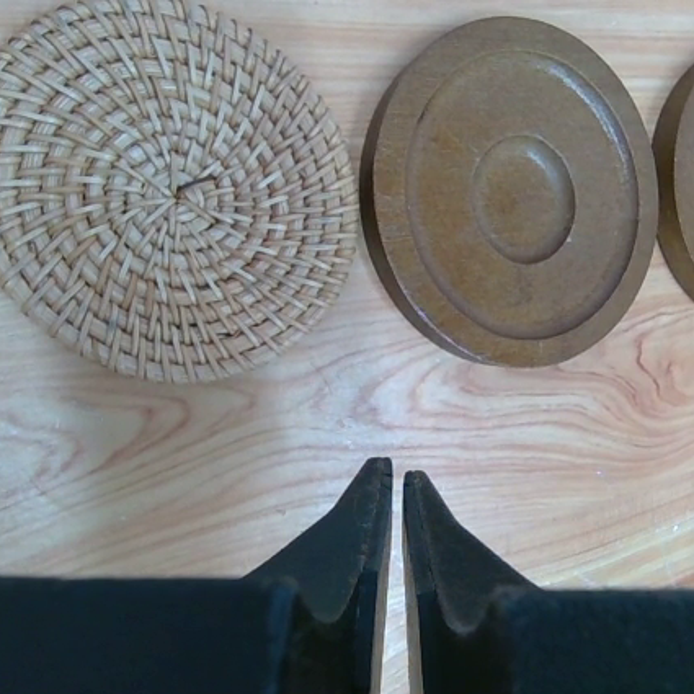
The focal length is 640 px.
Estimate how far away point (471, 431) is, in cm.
21.6
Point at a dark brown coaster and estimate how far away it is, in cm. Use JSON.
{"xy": [508, 172], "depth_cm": 20.5}
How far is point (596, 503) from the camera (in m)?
0.241
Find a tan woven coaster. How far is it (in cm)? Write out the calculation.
Pixel: (155, 196)
Edge pixels: (23, 310), (289, 66)
Size in pixels = √((289 - 23)² + (310 - 66)²) = 361 px
Physical size ≈ 9.6 cm
Depth = focal length × physical size / size in pixels = 640 × 9.6 / 361 = 17.0 cm
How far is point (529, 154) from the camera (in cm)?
20.7
